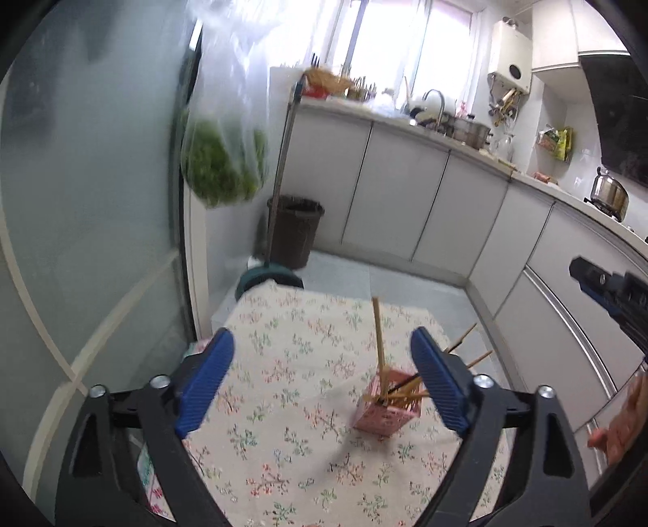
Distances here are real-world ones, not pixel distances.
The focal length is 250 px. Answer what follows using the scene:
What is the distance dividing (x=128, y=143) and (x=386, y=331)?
59.4 centimetres

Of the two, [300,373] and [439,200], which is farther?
[439,200]

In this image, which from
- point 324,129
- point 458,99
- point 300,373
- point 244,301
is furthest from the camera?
point 458,99

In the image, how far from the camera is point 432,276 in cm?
139.4

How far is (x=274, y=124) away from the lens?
0.939 m

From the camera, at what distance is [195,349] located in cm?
41.7

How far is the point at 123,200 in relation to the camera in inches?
8.09

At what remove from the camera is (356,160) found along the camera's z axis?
3.686 feet

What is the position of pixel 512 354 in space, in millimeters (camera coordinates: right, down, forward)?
(826, 390, 813)

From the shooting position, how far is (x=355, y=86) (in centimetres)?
138.4

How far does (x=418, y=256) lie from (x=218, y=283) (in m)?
1.049

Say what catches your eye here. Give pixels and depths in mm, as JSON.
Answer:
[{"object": "small pink slotted holder", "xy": [385, 414], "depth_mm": 303}, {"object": "floral tablecloth", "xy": [284, 365], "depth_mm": 433}]

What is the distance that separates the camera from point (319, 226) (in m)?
1.318

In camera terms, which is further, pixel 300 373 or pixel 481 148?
pixel 481 148

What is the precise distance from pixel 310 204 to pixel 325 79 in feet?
2.191

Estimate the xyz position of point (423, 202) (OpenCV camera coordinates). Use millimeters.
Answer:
(507, -321, 1184)

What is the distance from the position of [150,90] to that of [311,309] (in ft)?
1.710

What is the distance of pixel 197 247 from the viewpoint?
0.399 m
